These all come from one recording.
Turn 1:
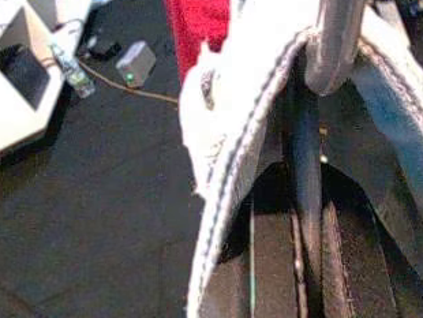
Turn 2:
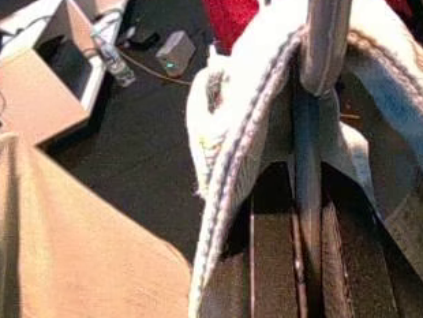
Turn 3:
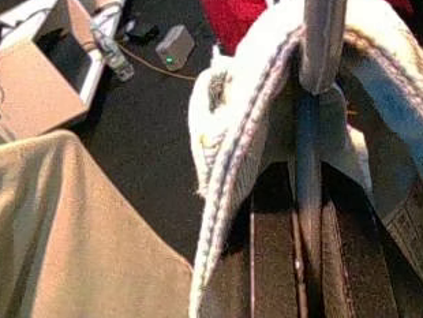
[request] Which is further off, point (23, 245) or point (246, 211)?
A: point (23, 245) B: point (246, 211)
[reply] A
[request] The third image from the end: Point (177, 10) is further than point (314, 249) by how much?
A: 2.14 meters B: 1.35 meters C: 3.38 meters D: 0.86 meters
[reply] B
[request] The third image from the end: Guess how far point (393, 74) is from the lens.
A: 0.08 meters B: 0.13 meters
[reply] A
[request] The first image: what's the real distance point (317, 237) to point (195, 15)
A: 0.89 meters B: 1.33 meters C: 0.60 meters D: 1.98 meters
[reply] B
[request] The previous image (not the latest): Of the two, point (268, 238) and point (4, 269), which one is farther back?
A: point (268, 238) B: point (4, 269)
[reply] B
